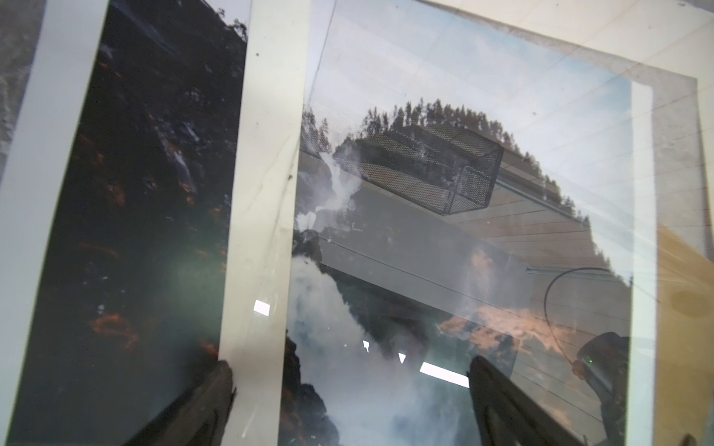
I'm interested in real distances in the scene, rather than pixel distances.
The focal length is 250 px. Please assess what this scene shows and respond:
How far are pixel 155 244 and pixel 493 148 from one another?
16.0cm

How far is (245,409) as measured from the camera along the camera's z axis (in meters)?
0.099

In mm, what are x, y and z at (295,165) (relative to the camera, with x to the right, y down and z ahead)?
(-24, -26, 109)

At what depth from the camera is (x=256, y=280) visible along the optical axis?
0.102 metres

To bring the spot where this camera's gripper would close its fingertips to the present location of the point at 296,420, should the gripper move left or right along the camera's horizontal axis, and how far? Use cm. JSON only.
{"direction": "left", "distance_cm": 2.1}

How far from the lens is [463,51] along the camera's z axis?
13.1 centimetres

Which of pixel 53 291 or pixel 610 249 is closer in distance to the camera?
pixel 53 291

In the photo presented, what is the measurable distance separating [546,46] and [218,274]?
20.5cm

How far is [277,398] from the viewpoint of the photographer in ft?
0.333

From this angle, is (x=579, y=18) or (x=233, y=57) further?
(x=579, y=18)

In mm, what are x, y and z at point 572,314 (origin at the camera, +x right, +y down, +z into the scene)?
(117, 42, 131)

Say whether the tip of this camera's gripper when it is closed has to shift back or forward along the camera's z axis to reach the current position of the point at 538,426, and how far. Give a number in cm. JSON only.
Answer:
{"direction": "back", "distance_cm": 3.2}

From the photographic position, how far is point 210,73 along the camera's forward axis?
0.105m

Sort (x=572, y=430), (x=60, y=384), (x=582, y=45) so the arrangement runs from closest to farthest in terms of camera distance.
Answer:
(x=60, y=384) → (x=572, y=430) → (x=582, y=45)

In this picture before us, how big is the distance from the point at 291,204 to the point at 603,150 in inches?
7.04

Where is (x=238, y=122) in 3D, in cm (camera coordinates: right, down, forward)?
(-4.7, -4.2, 10.5)

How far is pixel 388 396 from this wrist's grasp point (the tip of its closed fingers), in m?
0.029

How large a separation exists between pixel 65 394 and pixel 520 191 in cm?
20.8

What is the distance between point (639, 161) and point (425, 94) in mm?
141

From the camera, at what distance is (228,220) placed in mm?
102

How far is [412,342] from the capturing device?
11.3cm

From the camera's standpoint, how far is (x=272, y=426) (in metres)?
0.100

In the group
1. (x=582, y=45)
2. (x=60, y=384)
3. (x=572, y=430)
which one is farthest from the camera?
(x=582, y=45)

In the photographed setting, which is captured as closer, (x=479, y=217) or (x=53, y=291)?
(x=53, y=291)

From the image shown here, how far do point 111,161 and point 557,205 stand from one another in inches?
8.21

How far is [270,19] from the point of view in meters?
0.112

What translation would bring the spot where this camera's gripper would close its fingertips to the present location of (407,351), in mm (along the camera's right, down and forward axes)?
(27, 0, 19)
